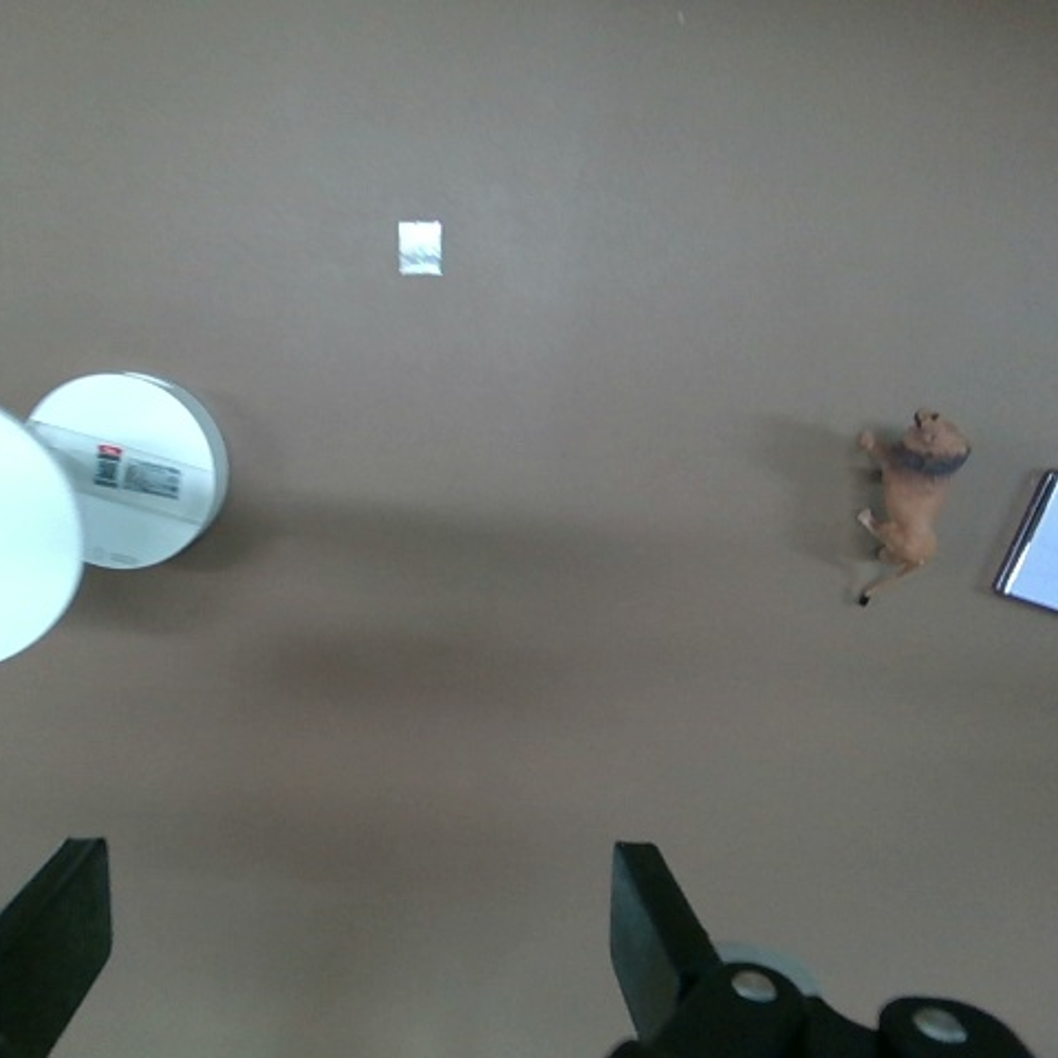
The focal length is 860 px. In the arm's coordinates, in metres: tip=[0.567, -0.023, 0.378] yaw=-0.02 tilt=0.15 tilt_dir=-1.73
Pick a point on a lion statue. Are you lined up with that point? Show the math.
Lion statue: pixel (931, 450)
Going straight down, the gripper lands at: (412, 493)
Gap right in the image ≈ 0.288 m
Gap up in the image ≈ 0.031 m
Image right, in the arm's axes = (cos(yaw), sin(yaw)) = (cos(-0.02), sin(-0.02)) = (1.000, -0.020)
Image up, in the arm's axes = (-sin(yaw), cos(yaw)) = (0.020, 1.000)
Move = gap right × image right + gap up × image up = 0.288 × (1.000, -0.020) + 0.031 × (0.020, 1.000) = (0.289, 0.025) m
Goal = tip + move = (0.567, -0.023) + (0.289, 0.025) = (0.856, 0.002) m
Distance to move = √(0.289² + 0.025²) = 0.290 m
Lined up (within 0.02 m)? 0.290 ≥ 0.02, so no
